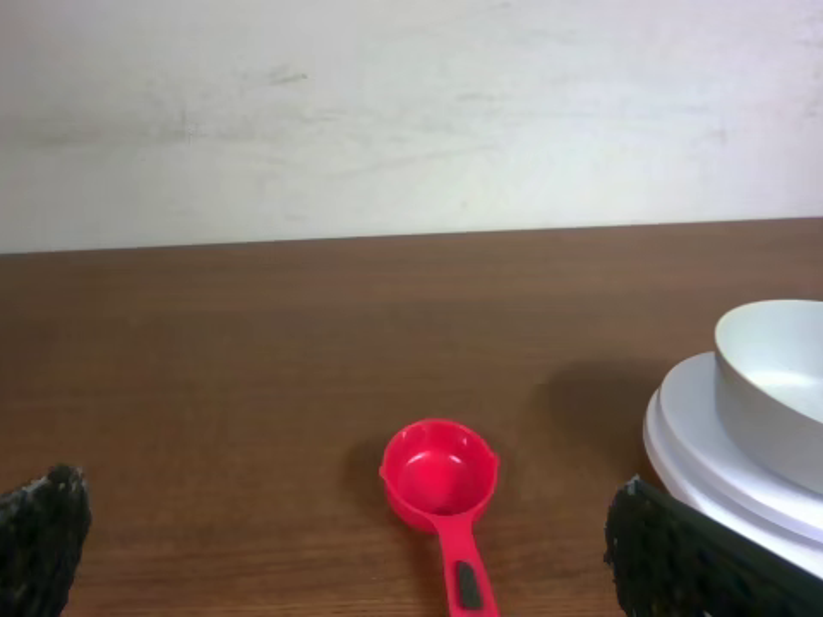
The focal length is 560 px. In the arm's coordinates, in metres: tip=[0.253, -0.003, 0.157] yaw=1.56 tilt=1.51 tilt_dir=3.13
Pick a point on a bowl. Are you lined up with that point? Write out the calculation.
Bowl: pixel (811, 353)
Going straight down, the gripper lands: below the image
Error right in the image ≈ 0.251 m
Error up in the image ≈ 0.192 m
Image right, in the arm's axes = (cos(yaw), sin(yaw)) = (cos(1.56), sin(1.56)) = (0.011, 1.000)
Image up, in the arm's axes = (-sin(yaw), cos(yaw)) = (-1.000, 0.011)
Move = error right × image right + error up × image up = 0.251 × (0.011, 1.000) + 0.192 × (-1.000, 0.011) = (-0.189, 0.253) m
New position = tip + move = (0.253, -0.003) + (-0.189, 0.253) = (0.064, 0.250) m
Distance to move = √((-0.189)² + 0.253²) = 0.316 m
Lined up (within 0.02 m)? 0.316 ≥ 0.02, so no
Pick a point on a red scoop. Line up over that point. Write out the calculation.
Red scoop: pixel (438, 472)
Going straight down, the gripper lands: below the image
Error right in the image ≈ 0.037 m
Error up in the image ≈ 0.161 m
Image right, in the arm's axes = (cos(yaw), sin(yaw)) = (cos(1.56), sin(1.56)) = (0.011, 1.000)
Image up, in the arm's axes = (-sin(yaw), cos(yaw)) = (-1.000, 0.011)
Move = error right × image right + error up × image up = 0.037 × (0.011, 1.000) + 0.161 × (-1.000, 0.011) = (-0.161, 0.039) m
New position = tip + move = (0.253, -0.003) + (-0.161, 0.039) = (0.092, 0.036) m
Distance to move = √((-0.161)² + 0.039²) = 0.166 m
Lined up before moving (within 0.02 m)? 0.166 ≥ 0.02, so no
